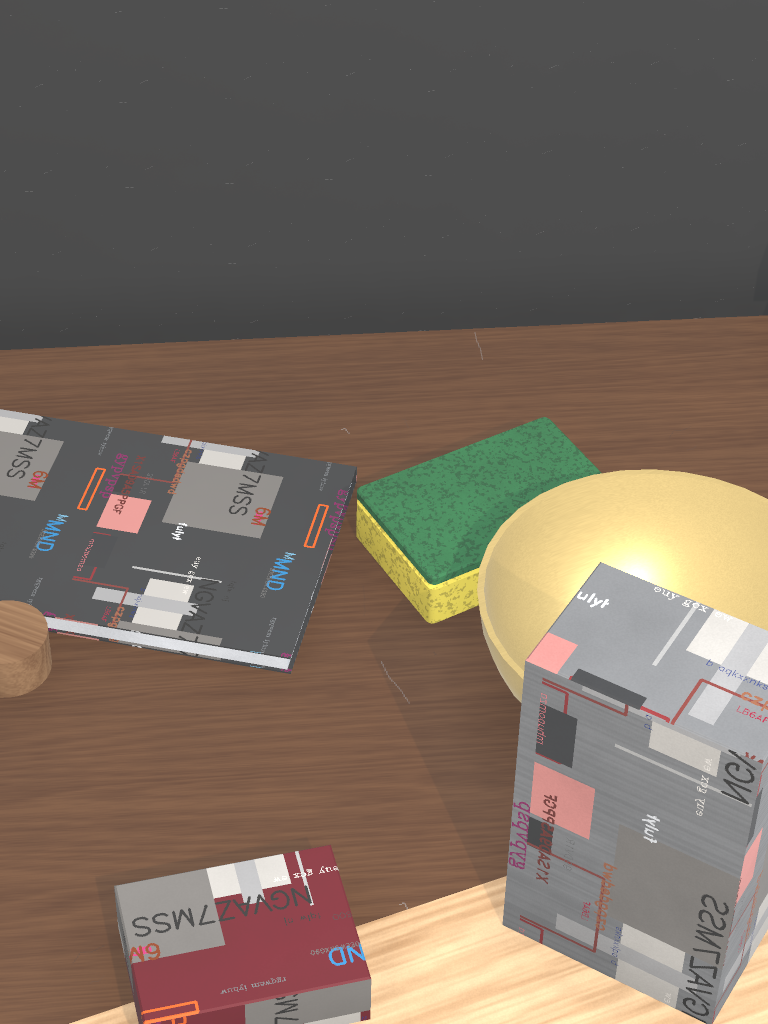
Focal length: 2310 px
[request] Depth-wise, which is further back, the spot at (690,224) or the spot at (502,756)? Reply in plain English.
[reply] Between the spot at (690,224) and the spot at (502,756), the object deeper in the scene is the spot at (690,224).
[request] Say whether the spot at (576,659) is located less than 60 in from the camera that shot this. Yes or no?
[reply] Yes
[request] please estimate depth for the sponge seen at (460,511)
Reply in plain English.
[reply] The estimated depth of the sponge seen at (460,511) from the camera is 42.9 in.
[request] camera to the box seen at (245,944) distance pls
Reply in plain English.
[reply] The box seen at (245,944) lies at roughly 35.8 in from the camera.
